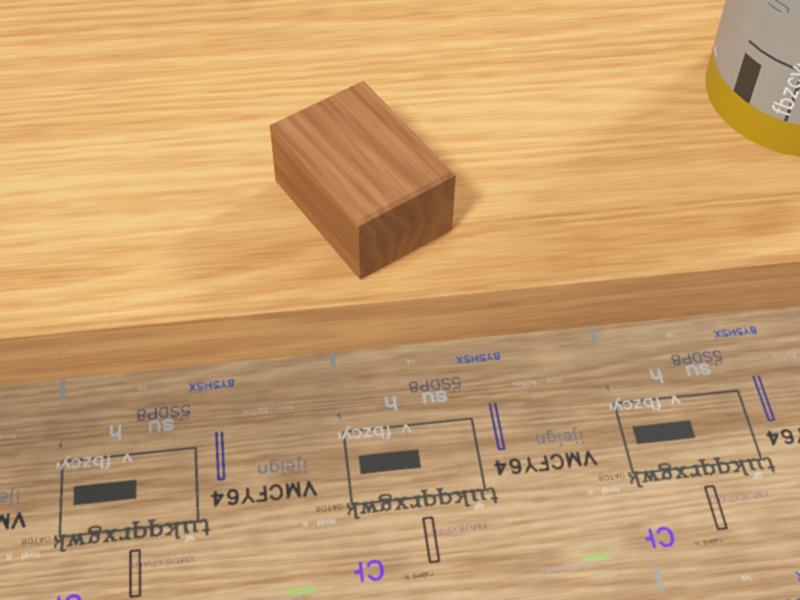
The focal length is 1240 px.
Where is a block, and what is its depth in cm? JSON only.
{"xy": [363, 178], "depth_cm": 39.2}
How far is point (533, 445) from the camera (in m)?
1.380
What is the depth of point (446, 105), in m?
0.454
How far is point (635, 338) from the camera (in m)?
1.468
